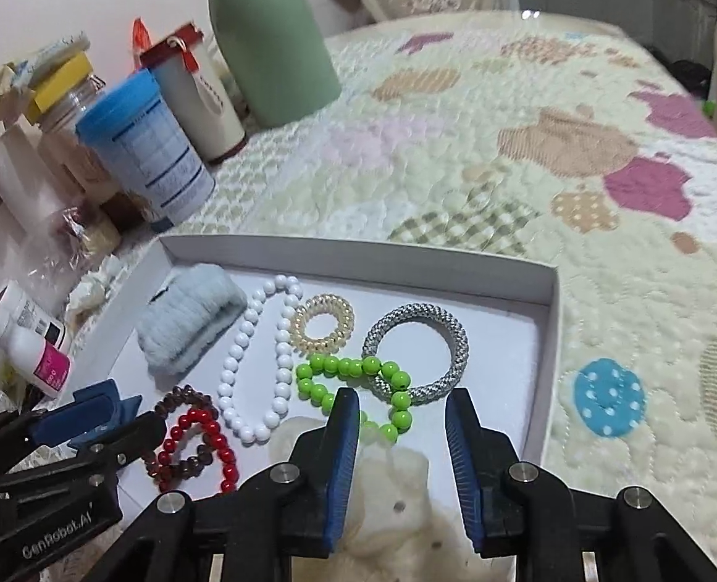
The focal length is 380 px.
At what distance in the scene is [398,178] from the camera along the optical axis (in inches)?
12.37

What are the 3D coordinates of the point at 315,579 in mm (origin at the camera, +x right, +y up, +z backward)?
(-21, -119, -125)

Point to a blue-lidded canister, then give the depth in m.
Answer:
[145, 151], 0.336 m

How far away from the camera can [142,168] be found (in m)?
0.346

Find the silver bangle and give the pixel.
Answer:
[422, 355]

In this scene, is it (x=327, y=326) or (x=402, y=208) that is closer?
(x=327, y=326)

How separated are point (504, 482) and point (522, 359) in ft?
0.406

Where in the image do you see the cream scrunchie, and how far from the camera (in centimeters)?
(392,558), 11.9 centimeters

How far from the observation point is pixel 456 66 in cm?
44.7

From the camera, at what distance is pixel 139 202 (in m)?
0.377

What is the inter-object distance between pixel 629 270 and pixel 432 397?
0.147 metres

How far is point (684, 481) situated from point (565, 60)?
512 millimetres

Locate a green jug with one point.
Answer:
(262, 26)

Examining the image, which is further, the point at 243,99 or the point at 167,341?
the point at 243,99

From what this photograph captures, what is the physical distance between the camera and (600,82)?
337mm

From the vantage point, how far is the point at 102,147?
0.315 meters

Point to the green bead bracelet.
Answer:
(349,373)

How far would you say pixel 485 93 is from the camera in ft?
1.224

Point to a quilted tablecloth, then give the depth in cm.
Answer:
(515,175), 27.3 cm

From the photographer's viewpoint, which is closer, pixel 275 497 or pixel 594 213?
pixel 275 497

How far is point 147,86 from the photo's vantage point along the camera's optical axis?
0.311 metres

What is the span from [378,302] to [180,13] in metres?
0.802

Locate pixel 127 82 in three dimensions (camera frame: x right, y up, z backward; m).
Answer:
(-0.242, 0.213, -0.295)
